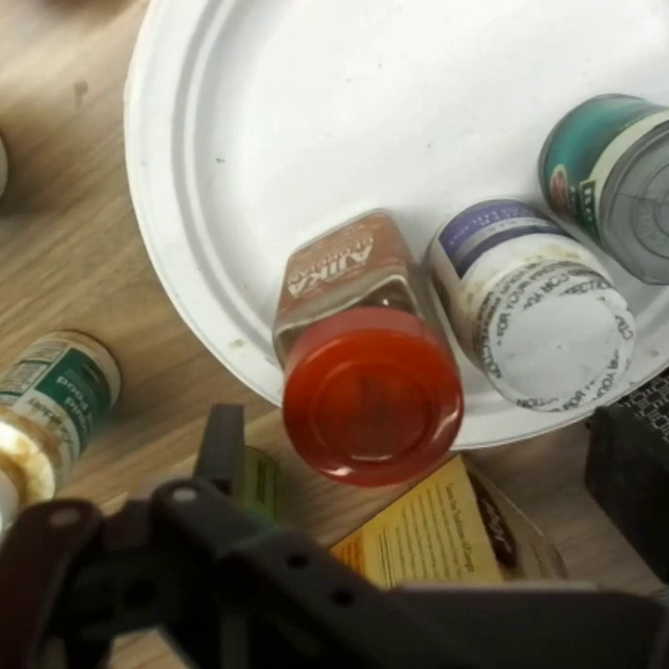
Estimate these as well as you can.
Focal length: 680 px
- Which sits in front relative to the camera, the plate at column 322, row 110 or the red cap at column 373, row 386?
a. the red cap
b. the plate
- a
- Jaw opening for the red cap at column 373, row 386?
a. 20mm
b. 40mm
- b
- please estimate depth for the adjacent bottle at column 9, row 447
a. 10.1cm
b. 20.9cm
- b
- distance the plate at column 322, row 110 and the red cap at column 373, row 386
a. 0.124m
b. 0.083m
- a
